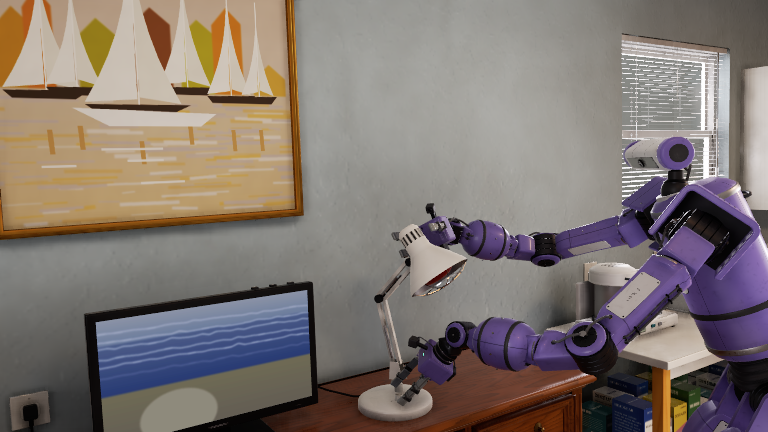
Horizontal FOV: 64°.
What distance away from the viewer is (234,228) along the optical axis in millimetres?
1797

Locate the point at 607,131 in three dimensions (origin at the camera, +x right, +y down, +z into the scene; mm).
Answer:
(987, -373, 2694)

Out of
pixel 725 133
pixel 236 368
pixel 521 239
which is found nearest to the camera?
pixel 236 368

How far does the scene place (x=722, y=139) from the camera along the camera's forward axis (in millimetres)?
3265

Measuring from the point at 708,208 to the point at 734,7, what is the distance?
7.609 feet

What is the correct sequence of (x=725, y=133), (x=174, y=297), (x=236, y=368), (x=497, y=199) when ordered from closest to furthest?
(x=236, y=368) → (x=174, y=297) → (x=497, y=199) → (x=725, y=133)

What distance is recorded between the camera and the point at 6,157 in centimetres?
146.2

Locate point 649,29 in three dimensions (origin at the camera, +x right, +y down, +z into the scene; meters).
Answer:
(1.227, -0.862, 2.821)

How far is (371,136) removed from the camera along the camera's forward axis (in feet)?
6.682

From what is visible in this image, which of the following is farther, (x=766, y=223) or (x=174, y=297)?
(x=766, y=223)

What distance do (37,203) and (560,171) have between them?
6.252 ft

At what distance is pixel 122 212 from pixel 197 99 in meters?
0.369

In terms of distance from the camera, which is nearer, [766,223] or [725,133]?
[725,133]

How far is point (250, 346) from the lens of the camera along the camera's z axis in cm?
157.5

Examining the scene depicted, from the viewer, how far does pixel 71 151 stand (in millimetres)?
1536

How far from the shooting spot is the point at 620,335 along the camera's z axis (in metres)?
1.326

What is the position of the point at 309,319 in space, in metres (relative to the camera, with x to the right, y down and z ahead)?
(-0.203, 0.282, 1.663)

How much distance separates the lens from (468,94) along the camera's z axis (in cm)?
225.4

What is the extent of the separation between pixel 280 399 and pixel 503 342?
622 millimetres

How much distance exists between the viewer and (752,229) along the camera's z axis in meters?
1.322

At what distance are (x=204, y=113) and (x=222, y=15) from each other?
11.16 inches

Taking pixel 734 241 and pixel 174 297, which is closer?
pixel 734 241

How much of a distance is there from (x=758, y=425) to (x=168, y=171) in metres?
1.632
